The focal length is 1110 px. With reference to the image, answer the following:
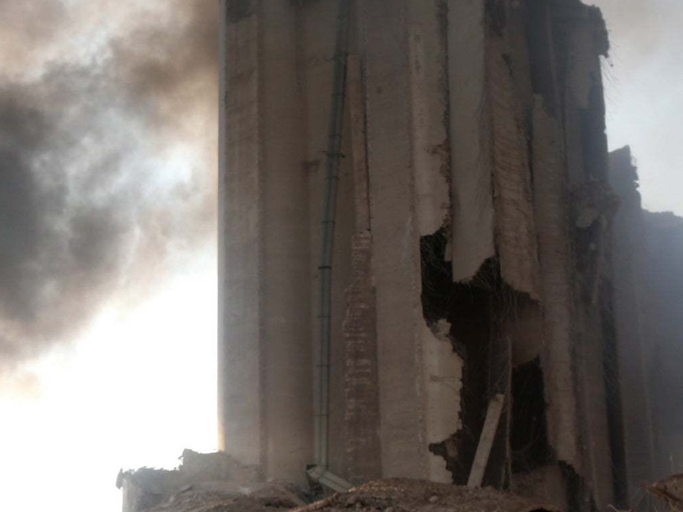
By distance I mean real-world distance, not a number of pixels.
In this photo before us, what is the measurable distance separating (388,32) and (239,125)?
3.78m

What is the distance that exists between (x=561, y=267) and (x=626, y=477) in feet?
17.9

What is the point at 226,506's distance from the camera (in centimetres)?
1619

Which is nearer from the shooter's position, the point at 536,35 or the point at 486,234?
the point at 486,234

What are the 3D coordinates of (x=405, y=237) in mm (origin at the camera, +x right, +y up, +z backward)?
(1255, 344, -22213)

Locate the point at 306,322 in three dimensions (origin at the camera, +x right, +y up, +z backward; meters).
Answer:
(-0.74, -1.40, -23.39)

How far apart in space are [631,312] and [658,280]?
23.2 ft

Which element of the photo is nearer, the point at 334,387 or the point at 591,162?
the point at 334,387

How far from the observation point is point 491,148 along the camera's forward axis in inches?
889

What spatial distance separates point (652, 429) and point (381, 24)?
505 inches

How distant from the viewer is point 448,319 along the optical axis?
22.1 meters

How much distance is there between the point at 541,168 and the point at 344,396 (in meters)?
6.83

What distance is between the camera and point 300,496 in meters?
20.3

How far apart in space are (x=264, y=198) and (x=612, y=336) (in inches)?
342

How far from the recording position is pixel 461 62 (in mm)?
23287

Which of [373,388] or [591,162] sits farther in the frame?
[591,162]

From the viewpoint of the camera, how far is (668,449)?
3160 centimetres

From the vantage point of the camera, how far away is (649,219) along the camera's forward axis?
120 feet

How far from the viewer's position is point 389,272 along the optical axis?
22320 mm

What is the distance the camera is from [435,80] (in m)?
23.2

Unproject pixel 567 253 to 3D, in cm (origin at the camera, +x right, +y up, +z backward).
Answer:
(486, 2, -2462)
